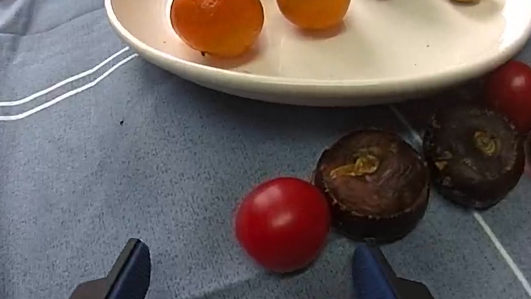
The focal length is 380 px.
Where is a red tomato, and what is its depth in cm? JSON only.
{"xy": [282, 219], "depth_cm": 11.2}
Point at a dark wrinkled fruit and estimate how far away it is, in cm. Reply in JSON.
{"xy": [372, 177], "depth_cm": 12.0}
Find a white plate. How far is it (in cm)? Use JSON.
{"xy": [410, 44], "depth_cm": 17.6}
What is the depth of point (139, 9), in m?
0.202
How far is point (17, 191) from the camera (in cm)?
15.6
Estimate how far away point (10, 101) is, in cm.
20.0
